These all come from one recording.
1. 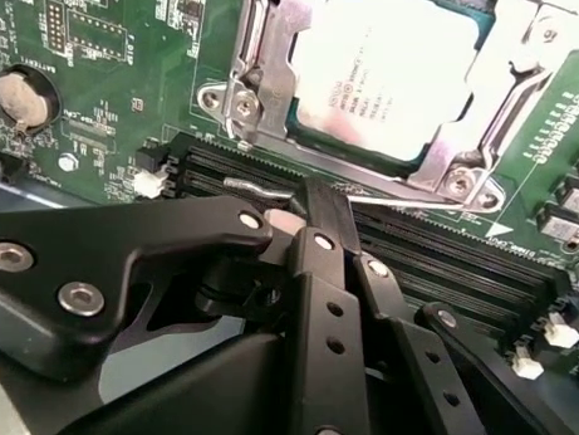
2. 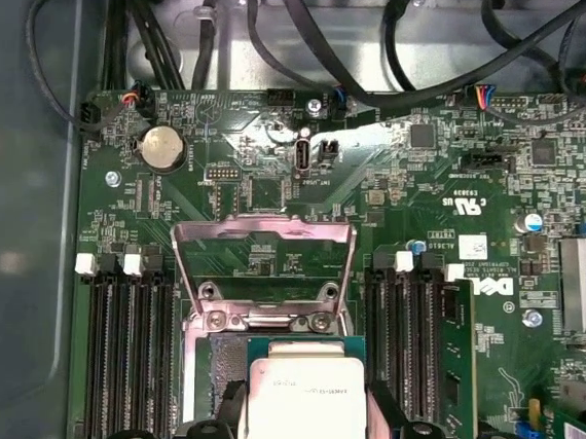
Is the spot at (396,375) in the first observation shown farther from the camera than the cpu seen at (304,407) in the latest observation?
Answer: no
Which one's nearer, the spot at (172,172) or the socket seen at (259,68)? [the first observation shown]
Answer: socket seen at (259,68)
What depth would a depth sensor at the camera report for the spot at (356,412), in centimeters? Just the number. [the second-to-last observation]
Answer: 7
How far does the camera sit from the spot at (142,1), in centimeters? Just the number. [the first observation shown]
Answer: 15
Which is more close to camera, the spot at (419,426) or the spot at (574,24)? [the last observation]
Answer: spot at (419,426)
